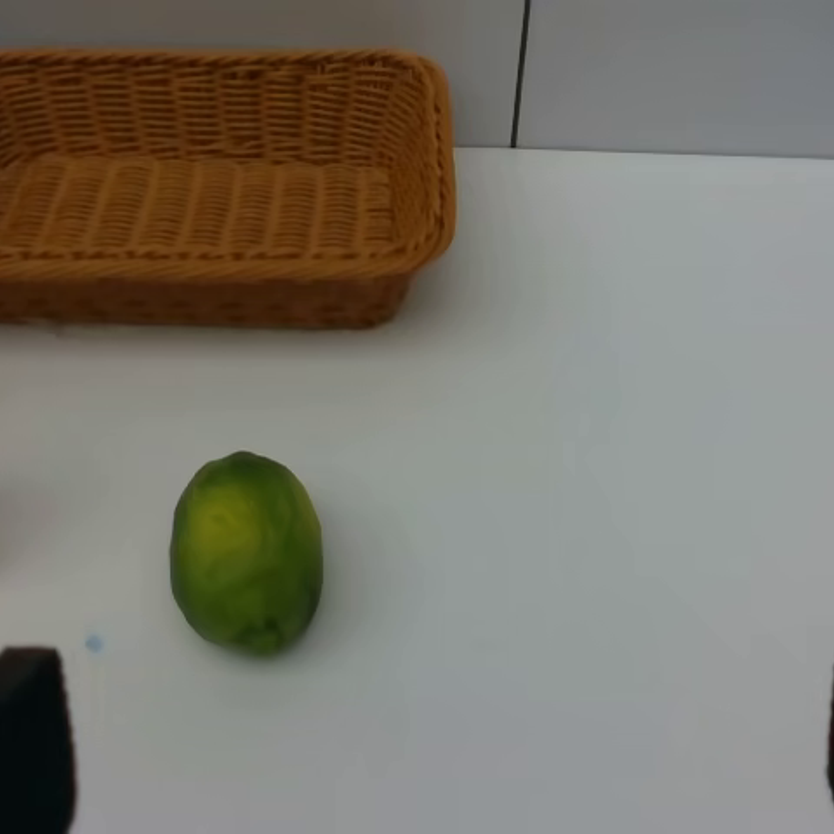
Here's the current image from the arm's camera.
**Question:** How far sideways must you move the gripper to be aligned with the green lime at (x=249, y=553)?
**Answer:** 5.8 cm to the left

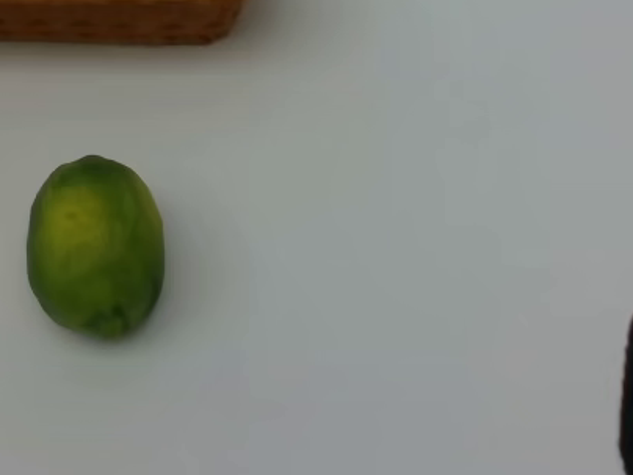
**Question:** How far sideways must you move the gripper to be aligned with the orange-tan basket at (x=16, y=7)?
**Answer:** 11.7 cm to the left

